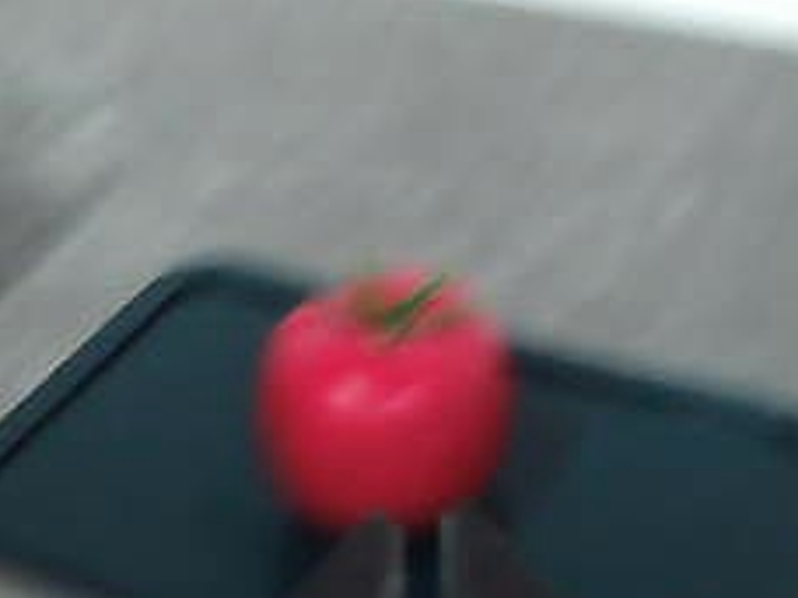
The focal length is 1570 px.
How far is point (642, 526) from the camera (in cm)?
49.0
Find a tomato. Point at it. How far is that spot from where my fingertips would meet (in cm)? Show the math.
Where the fingertips would meet: at (425, 562), depth ≈ 12.3 cm
Tomato: at (379, 393), depth ≈ 45.2 cm
Forward = object depth − fingertip depth = 45.2 − 12.3 = 32.9 cm
Right of the fingertips ≈ -1.0 cm
Down from the fingertips ≈ 3.1 cm
Total distance = √(forward² + right² + down²) = √(32.9² + (-1.0)² + 3.1²) = 33.1 cm
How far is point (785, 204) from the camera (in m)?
0.650
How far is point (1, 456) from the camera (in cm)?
52.5
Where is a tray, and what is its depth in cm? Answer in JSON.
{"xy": [666, 522], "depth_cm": 48.9}
